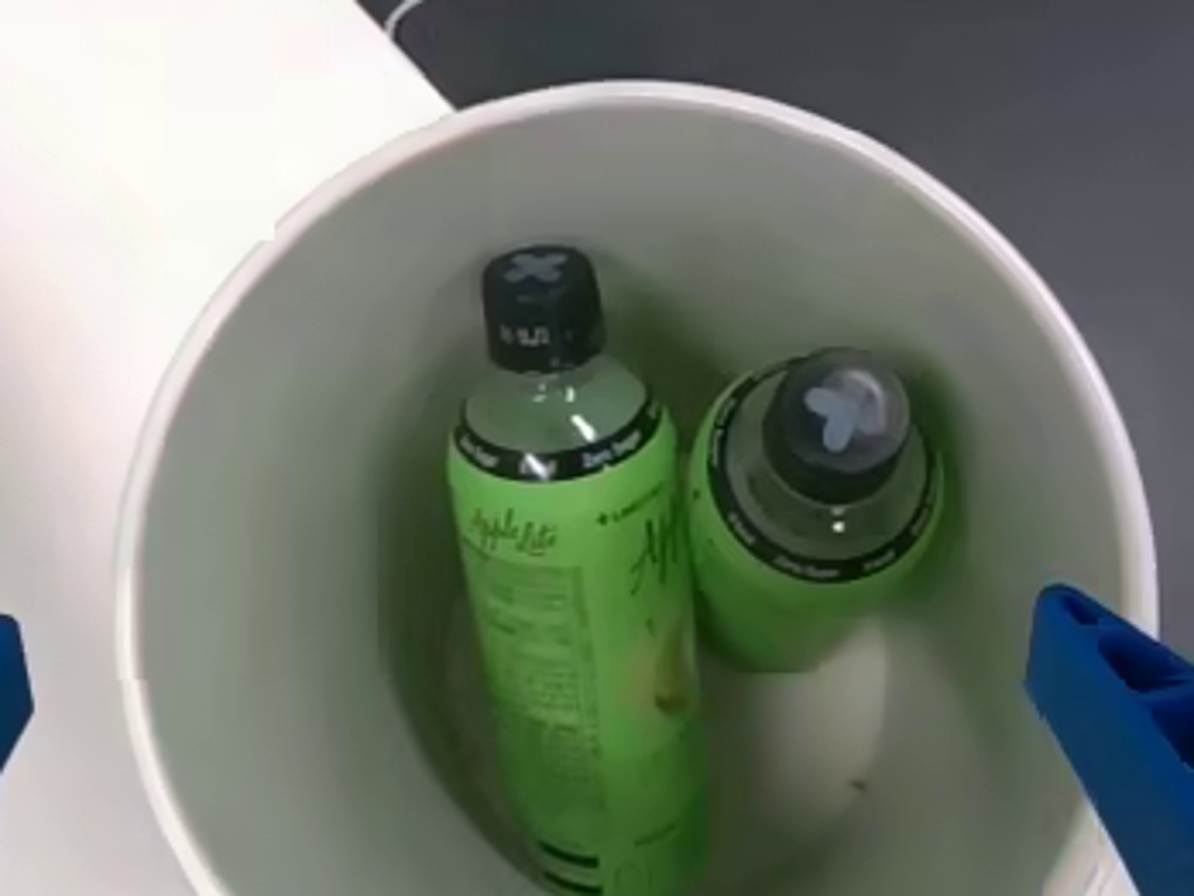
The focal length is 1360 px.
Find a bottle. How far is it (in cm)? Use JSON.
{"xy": [560, 588], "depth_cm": 35.6}
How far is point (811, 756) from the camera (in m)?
0.459
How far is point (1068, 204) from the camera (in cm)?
128.2
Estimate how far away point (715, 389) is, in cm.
42.5
